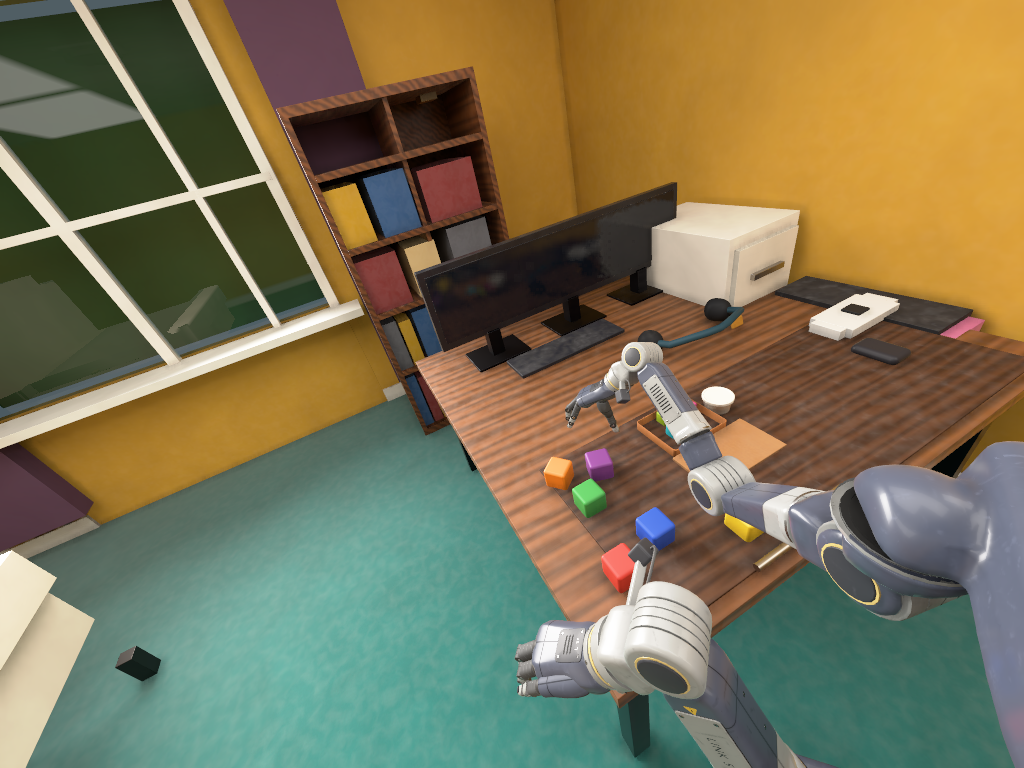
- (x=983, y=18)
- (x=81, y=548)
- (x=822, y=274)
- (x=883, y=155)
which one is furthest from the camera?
(x=81, y=548)

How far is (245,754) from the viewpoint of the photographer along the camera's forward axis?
1.358m

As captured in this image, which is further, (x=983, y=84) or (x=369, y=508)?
(x=369, y=508)

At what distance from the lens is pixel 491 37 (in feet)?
7.671

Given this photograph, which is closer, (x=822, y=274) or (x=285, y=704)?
(x=285, y=704)

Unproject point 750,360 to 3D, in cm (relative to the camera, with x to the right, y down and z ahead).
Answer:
(84.0, -8.3, 135.5)

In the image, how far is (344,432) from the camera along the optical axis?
2.851m

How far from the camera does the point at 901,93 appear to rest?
1249 mm

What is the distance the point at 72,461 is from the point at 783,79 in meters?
4.198

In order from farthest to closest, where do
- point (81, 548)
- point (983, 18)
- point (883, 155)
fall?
point (81, 548) → point (883, 155) → point (983, 18)

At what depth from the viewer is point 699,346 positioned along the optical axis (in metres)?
1.503

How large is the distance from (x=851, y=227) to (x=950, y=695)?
5.158ft

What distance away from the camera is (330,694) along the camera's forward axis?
1.456m

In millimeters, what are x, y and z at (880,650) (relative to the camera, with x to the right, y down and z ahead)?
(1173, 849, 1225)

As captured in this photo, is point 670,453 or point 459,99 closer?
point 670,453

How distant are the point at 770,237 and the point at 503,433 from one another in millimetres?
1348

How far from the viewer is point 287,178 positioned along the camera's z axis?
2210 millimetres

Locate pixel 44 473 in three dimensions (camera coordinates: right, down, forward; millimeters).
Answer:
(-2710, 519, 2229)

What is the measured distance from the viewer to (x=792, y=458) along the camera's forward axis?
0.997 metres

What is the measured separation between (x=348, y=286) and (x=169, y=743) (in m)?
2.320

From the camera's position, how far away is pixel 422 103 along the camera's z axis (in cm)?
219.2

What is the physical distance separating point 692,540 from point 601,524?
0.206m

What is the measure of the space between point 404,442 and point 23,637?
1661 mm
